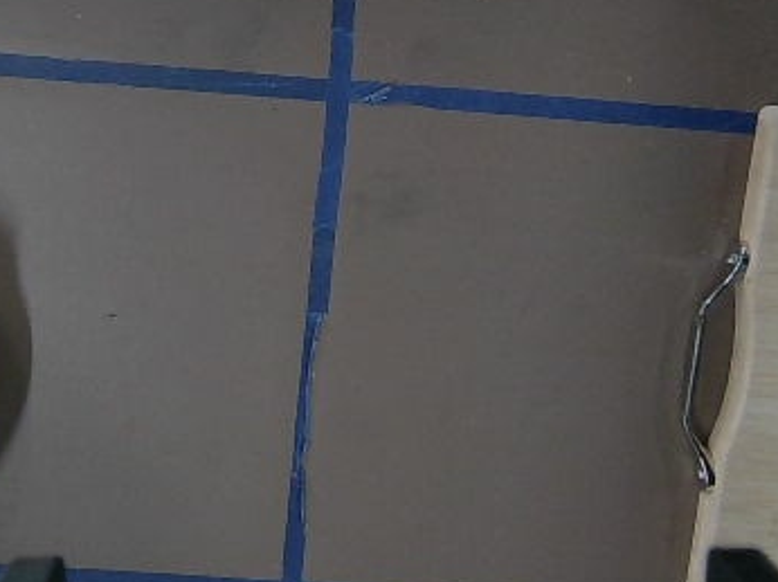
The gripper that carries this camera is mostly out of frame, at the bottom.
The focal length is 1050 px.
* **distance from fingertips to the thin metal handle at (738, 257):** 36.0 centimeters.
